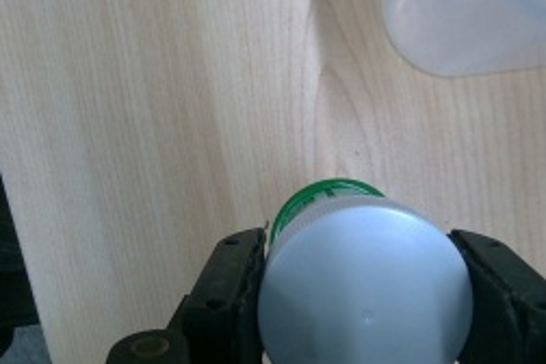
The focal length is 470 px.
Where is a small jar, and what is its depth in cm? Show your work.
Position in the image: (362, 306)
Opposite edges: (262, 277), (468, 329)
Size in the image = sqrt((468 - 262)**2 + (329 - 277)**2) = 212 px
Real size ~ 4.0 cm
Distance = focal length * real size / size in the image = 470 * 4.0 / 212 = 8.9 cm
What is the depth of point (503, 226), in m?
0.203
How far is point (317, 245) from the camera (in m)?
0.083
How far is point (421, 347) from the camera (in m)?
0.088
